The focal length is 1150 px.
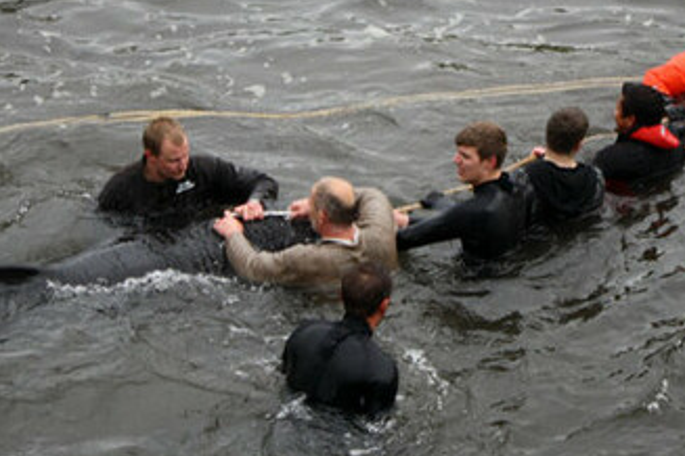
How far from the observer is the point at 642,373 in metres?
7.41

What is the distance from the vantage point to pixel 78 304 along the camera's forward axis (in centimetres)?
791

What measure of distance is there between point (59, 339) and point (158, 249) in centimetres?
98

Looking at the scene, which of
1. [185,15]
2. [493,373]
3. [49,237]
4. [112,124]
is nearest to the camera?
[493,373]

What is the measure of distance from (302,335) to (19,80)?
6062 millimetres

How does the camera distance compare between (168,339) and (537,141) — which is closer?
(168,339)

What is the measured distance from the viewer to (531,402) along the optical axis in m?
7.19

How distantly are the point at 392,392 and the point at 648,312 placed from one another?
240 cm

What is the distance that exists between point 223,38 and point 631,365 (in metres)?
6.86

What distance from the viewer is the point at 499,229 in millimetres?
8305

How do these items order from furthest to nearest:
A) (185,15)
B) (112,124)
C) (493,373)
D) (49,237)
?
(185,15), (112,124), (49,237), (493,373)

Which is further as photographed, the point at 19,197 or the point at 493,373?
the point at 19,197

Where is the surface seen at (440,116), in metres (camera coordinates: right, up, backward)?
(0.96, 1.09, -11.18)

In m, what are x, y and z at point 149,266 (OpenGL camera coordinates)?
(-1.36, -0.27, -8.16)

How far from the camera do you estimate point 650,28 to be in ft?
42.7

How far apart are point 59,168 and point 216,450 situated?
13.6 ft

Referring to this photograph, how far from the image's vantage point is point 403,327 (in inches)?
314

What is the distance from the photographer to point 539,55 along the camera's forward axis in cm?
1243

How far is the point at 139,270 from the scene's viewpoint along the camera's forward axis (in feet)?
26.7

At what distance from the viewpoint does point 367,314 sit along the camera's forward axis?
652 centimetres

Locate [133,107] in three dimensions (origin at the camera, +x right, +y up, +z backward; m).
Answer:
(-2.03, 1.17, -11.17)

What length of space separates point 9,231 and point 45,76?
303 centimetres

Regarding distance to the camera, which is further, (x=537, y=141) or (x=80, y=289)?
(x=537, y=141)
